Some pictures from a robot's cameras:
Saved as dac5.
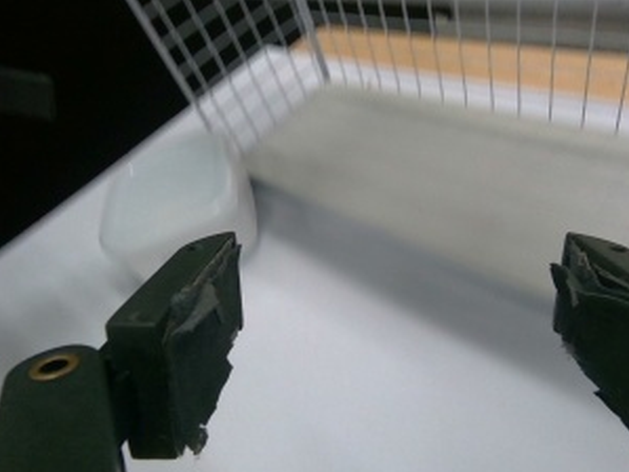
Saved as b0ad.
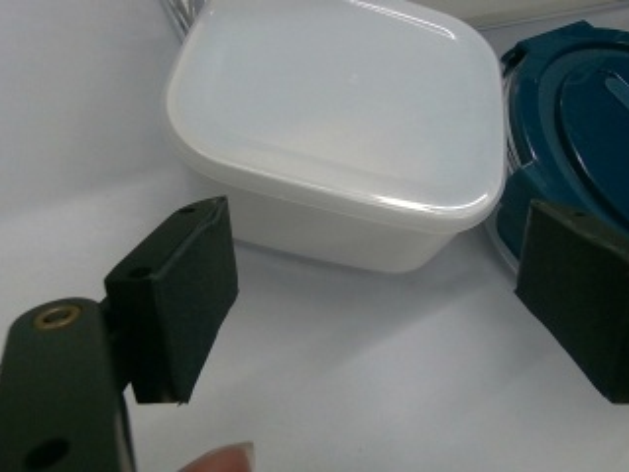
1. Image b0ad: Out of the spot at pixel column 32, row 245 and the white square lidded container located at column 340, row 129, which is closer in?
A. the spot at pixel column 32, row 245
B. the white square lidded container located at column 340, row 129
B. the white square lidded container located at column 340, row 129
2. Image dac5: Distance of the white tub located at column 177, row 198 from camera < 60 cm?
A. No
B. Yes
B. Yes
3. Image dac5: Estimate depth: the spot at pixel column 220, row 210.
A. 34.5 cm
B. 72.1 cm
A. 34.5 cm
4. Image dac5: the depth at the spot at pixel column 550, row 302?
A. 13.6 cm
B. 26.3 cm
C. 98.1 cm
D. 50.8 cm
B. 26.3 cm
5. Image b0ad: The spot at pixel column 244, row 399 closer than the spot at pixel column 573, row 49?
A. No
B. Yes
B. Yes
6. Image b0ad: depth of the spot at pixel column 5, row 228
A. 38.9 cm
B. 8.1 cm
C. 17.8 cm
C. 17.8 cm
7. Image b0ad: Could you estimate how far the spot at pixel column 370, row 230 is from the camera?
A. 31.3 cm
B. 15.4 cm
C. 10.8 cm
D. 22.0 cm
B. 15.4 cm
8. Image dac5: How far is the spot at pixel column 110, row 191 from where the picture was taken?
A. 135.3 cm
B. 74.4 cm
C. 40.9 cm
C. 40.9 cm
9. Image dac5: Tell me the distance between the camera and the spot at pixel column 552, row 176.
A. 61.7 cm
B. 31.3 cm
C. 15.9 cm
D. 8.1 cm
B. 31.3 cm
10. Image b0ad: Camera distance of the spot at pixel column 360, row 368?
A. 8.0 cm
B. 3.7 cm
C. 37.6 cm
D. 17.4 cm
D. 17.4 cm
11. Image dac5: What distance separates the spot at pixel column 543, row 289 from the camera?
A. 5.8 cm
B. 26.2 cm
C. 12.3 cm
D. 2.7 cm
B. 26.2 cm
